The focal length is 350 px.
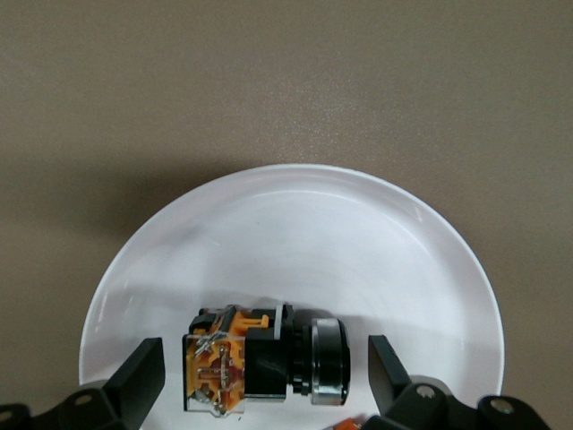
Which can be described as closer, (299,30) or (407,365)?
(299,30)

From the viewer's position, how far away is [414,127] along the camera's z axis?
0.157 m

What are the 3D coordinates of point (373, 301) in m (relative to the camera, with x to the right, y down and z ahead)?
(0.040, 0.040, 0.163)

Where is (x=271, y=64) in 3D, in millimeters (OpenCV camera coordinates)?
(-7, -65, 148)

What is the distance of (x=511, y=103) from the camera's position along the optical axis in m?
0.158

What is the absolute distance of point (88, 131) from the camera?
5.80 inches

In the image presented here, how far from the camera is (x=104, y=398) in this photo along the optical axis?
104mm

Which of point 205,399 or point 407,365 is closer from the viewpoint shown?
point 205,399

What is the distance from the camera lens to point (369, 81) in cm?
15.2

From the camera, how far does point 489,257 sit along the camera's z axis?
0.553 feet

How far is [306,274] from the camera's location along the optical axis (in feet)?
0.522

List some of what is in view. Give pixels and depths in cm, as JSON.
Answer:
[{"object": "white plate", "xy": [295, 232], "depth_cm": 15.5}, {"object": "orange switch", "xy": [265, 360], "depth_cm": 13.9}]

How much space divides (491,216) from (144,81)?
6.69 inches

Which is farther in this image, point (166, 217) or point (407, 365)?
point (407, 365)

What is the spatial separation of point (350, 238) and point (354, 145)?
0.042m

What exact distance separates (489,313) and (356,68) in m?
0.124

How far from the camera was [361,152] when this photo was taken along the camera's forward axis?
0.157 meters

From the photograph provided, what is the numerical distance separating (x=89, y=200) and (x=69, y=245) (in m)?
0.023
